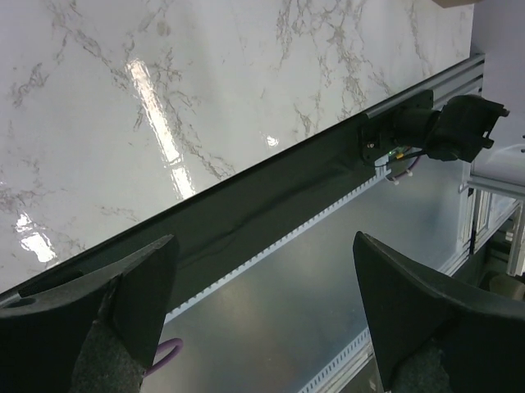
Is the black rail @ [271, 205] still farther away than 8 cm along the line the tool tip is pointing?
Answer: yep
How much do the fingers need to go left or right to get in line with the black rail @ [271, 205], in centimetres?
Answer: right 0.7 cm
